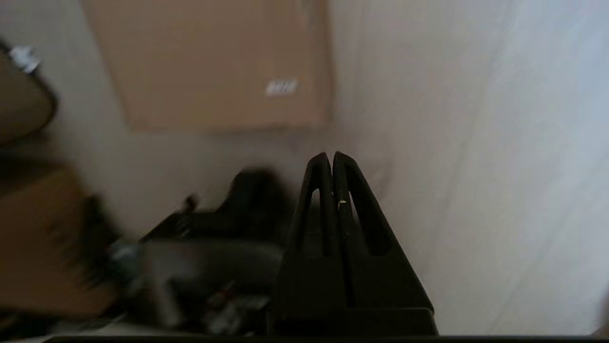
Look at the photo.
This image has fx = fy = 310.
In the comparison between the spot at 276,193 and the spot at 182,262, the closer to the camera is the spot at 182,262.
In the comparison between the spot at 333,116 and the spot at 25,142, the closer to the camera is the spot at 333,116.
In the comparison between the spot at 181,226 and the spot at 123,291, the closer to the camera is the spot at 181,226.
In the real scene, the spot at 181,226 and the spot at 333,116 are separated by 350 mm, point to point.
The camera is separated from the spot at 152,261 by 572 mm.
